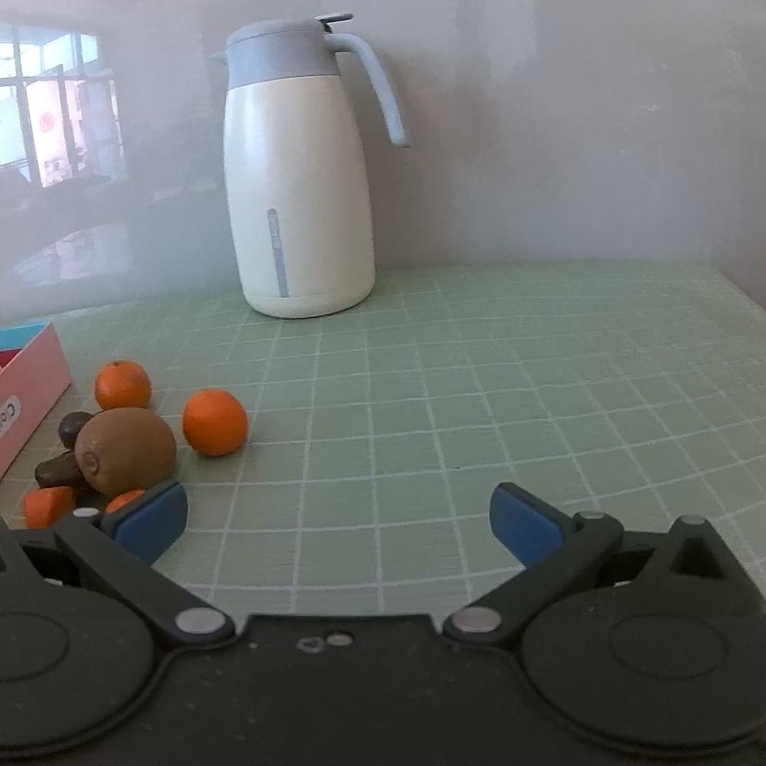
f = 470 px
Going by the photo, to move the white thermos jug to where the brown kiwi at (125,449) is, would you go right or left?
(1) left
(2) right
1
In the robot's view, is the tangerine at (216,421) wider than 50 mm?
(1) Yes
(2) No
2
Does the brown kiwi have to move farther from or closer to the camera to get to the white thermos jug?
(1) closer
(2) farther
2
To get to the tangerine, does the white thermos jug need to travel up or down in the frame?
(1) down
(2) up
1
From the brown kiwi at (125,449), in which camera directions and by how much does the tangerine at (216,421) lie? Left/right, up/down, forward/back please.
(1) 37 mm to the left / 11 mm up / 40 mm forward
(2) 37 mm to the right / 11 mm up / 40 mm forward
2
